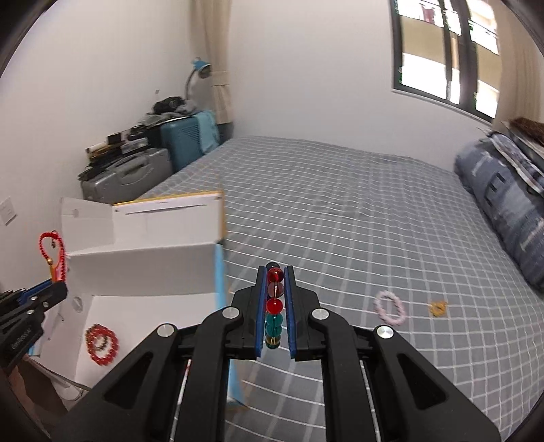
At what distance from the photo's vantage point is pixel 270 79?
102.8 cm

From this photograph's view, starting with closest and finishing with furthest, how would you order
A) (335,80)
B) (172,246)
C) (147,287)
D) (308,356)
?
(308,356) → (172,246) → (147,287) → (335,80)

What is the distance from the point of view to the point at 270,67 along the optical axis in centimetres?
98.7

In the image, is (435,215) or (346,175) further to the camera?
(346,175)

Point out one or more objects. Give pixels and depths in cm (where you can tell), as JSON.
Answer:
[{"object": "red bead bracelet", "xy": [101, 343]}, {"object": "grey checked bedsheet", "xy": [340, 210], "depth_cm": 65.8}, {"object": "multicoloured bead bracelet", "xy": [273, 306]}, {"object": "folded blue quilt", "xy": [503, 210]}, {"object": "pale pink bracelet", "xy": [390, 307]}, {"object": "window", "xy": [448, 51]}]

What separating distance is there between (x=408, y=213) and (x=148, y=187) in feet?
3.596

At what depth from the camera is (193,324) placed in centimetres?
31.1

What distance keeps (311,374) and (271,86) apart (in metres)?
1.305

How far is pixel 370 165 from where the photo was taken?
0.951 metres

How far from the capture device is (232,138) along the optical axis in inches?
49.97

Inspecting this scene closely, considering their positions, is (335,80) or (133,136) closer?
(133,136)

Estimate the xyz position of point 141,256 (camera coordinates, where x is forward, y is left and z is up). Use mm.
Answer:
(296, 227, -57)

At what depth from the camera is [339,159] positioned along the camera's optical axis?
3.247 feet

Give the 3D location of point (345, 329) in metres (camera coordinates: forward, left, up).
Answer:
(0.065, -0.024, -0.038)

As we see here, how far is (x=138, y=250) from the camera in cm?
28.9

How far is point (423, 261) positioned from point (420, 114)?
886mm

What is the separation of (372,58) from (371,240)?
0.987 metres

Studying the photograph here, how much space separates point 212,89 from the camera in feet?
3.371
